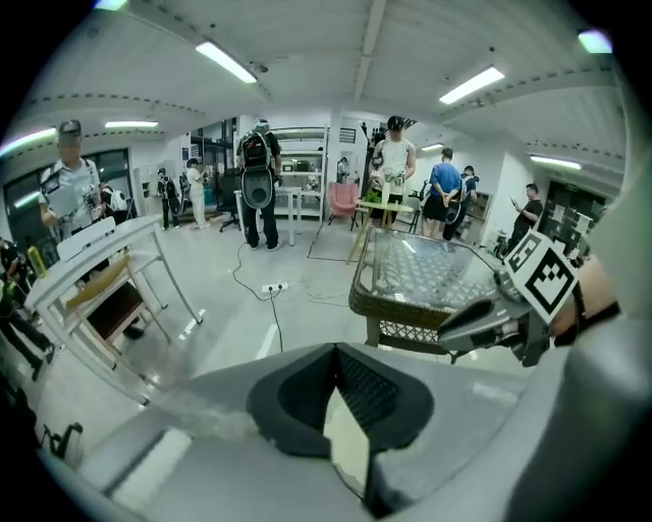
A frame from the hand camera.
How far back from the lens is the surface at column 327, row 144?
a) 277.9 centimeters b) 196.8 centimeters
a) 277.9 centimeters
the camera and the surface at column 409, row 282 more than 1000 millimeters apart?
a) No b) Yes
a) No
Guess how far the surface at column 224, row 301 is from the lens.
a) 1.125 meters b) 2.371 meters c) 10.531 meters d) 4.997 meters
a) 1.125 meters
